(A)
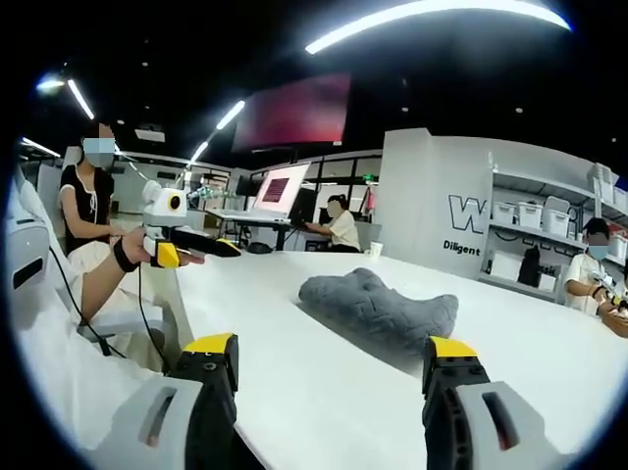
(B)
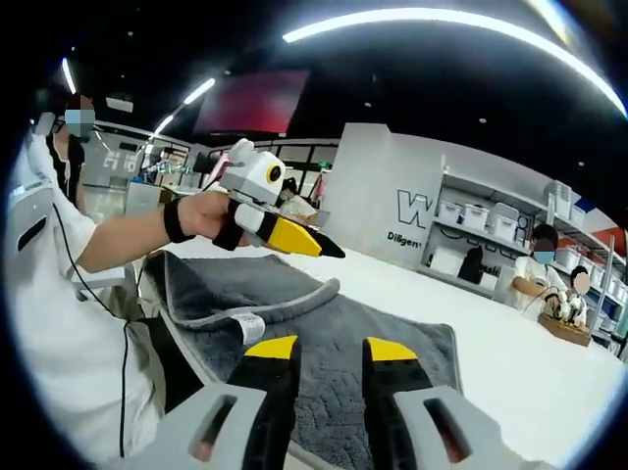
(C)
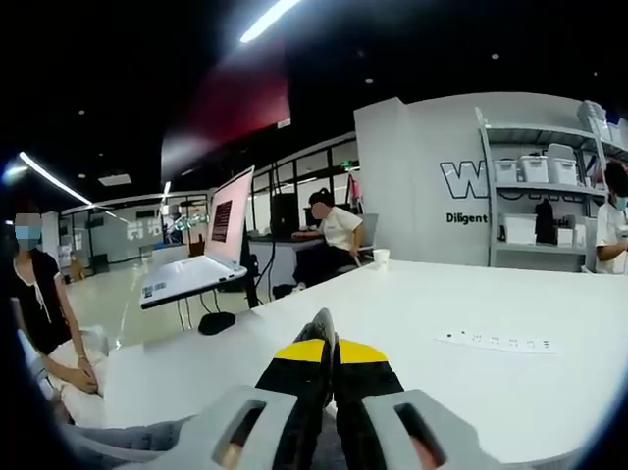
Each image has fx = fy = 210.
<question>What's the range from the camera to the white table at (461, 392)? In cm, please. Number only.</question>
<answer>18.1</answer>
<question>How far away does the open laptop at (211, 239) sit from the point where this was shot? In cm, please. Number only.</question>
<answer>60.4</answer>
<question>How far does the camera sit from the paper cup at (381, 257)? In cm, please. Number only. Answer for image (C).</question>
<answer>83.5</answer>
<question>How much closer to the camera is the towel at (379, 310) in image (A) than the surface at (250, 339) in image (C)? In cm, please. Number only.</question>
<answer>13.2</answer>
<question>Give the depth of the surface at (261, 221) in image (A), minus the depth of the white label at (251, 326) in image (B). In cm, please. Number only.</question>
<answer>48.2</answer>
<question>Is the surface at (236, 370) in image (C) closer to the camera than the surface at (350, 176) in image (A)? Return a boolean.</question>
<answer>True</answer>
